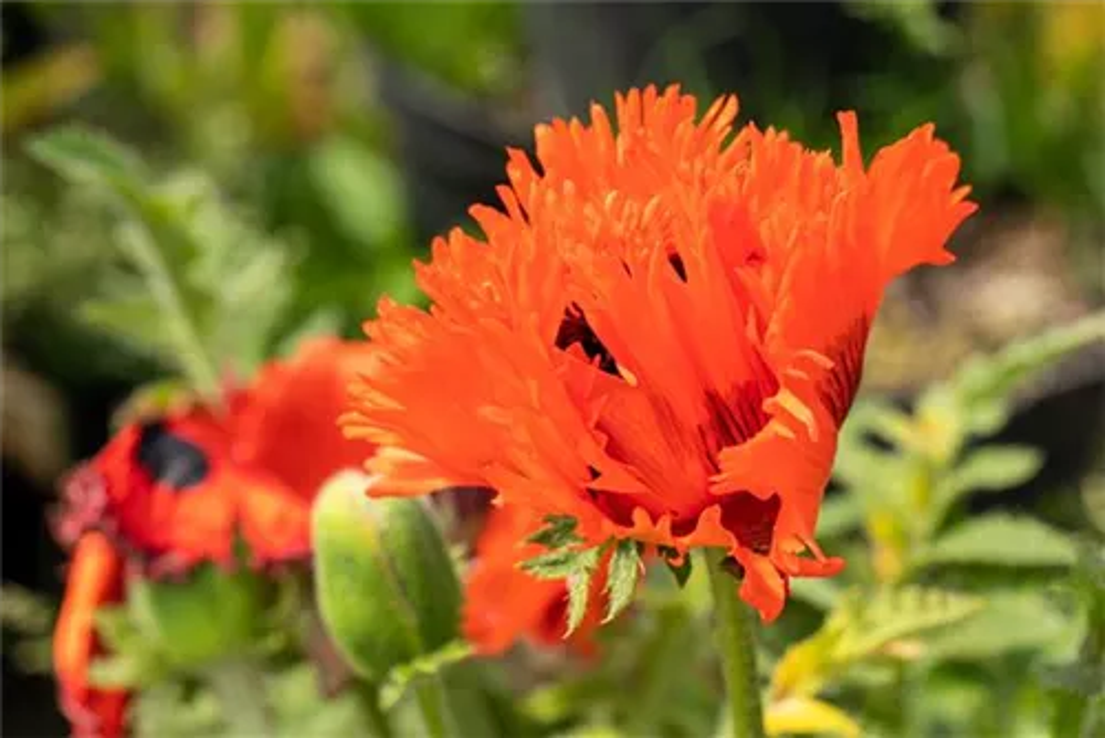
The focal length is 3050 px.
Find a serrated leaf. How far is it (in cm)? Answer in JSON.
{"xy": [1002, 544], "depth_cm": 64.4}
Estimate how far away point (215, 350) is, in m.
0.715
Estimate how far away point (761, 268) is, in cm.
49.0
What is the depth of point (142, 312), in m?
0.719
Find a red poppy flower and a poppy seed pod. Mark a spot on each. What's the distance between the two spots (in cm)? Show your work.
Red poppy flower: at (659, 328), depth ≈ 48.8 cm
Poppy seed pod: at (381, 577), depth ≈ 55.9 cm
Difference in the image plane ≈ 6.6 cm
Depth difference = 55.9 - 48.8 = 7.1 cm
Total distance = √(difference in the image plane² + depth difference²) = √(6.6² + 7.1²) = 9.7 cm
